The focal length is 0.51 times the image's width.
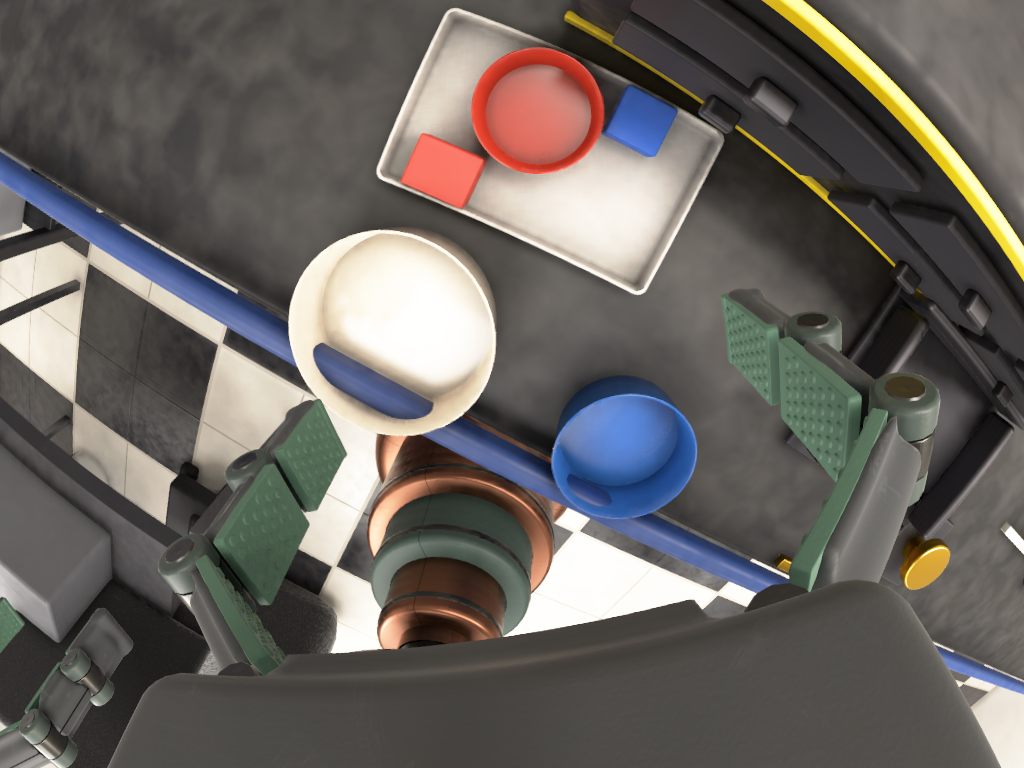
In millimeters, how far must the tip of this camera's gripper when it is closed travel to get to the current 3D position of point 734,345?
70

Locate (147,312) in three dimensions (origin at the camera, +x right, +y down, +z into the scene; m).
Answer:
(-1.122, -0.220, 1.324)

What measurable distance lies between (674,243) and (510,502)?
25.34 inches

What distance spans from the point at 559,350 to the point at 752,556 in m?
0.33

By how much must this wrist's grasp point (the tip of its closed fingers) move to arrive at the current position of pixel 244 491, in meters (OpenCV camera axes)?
(-0.076, 0.031, -0.043)

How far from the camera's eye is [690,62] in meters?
0.24

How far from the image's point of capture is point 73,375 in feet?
4.73

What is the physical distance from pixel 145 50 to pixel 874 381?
573 mm

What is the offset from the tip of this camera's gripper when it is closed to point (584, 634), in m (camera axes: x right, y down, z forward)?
(0.005, 0.028, -0.119)

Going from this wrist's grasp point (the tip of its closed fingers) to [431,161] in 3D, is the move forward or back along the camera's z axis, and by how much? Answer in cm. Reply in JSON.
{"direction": "forward", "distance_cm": 17.4}

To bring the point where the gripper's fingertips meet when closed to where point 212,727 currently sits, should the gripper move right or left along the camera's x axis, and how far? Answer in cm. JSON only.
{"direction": "left", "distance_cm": 3.6}

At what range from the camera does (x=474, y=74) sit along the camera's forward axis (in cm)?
34.1

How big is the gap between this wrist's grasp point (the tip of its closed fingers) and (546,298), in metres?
0.25

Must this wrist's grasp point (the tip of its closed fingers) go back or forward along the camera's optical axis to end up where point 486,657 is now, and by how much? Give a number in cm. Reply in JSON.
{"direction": "back", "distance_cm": 11.9}

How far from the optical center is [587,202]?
1.237 feet

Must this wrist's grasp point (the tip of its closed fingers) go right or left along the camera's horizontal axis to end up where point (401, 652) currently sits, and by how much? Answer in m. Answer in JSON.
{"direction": "left", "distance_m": 0.016}

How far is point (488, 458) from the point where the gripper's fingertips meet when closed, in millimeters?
269

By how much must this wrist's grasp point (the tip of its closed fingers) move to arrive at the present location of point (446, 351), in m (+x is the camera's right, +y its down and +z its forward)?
(-0.057, -0.025, 0.257)

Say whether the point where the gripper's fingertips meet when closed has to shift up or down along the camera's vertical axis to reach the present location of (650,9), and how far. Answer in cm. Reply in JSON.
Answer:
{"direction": "up", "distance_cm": 17.6}

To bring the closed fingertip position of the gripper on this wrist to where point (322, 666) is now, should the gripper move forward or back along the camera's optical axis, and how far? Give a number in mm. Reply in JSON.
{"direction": "back", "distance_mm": 116}
